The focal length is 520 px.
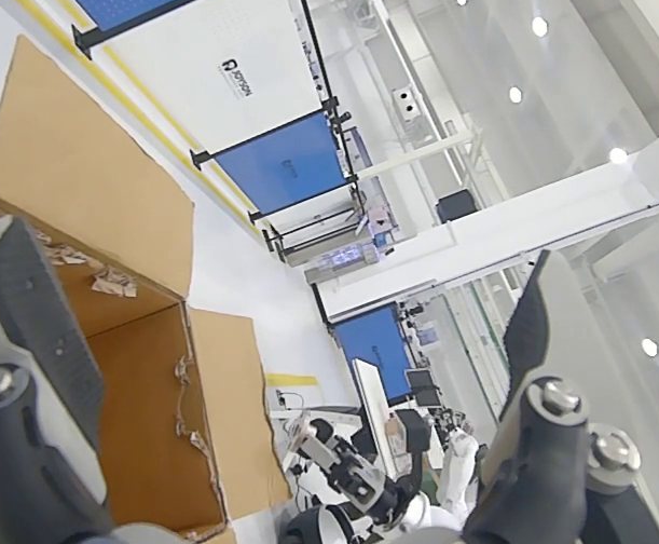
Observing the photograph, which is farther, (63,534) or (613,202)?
(613,202)

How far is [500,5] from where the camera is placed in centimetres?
642.6

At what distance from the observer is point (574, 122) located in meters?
6.108

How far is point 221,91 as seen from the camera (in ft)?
10.061

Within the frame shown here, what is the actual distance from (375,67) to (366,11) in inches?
34.44

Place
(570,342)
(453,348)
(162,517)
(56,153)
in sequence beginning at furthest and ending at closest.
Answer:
(453,348) > (162,517) > (56,153) > (570,342)

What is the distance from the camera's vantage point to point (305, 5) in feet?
8.675

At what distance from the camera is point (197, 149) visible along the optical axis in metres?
3.610

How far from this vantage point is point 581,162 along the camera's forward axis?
20.203 ft

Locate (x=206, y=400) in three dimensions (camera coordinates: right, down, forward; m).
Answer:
(-0.129, 0.136, 0.542)

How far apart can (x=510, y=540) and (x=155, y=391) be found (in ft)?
1.719

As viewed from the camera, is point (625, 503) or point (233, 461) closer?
point (625, 503)

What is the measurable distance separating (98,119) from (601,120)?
6.538 metres

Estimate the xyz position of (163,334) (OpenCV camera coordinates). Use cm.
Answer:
(-18.2, 6.8, 55.9)

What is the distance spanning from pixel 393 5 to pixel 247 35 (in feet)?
18.019

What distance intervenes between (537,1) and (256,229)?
14.362 ft

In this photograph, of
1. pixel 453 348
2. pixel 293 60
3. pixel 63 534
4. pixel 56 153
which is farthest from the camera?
pixel 453 348

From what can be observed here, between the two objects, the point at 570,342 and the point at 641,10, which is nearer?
the point at 570,342

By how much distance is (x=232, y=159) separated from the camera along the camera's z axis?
12.532 ft

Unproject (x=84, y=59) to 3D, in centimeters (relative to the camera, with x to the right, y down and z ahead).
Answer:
(-123.8, -107.4, 242.8)

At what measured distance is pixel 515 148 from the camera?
267.32 inches

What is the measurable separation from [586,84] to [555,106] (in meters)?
0.405

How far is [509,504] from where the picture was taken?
74 millimetres
